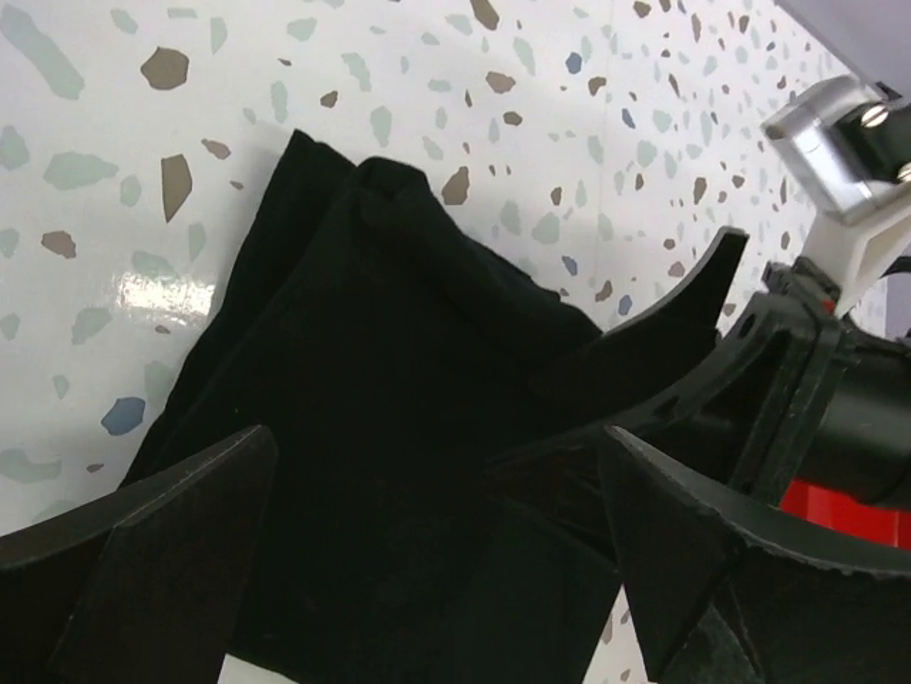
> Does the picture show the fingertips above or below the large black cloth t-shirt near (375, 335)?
Below.
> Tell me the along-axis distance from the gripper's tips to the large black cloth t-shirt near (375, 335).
95 millimetres.
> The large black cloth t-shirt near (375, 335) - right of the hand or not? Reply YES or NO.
NO.
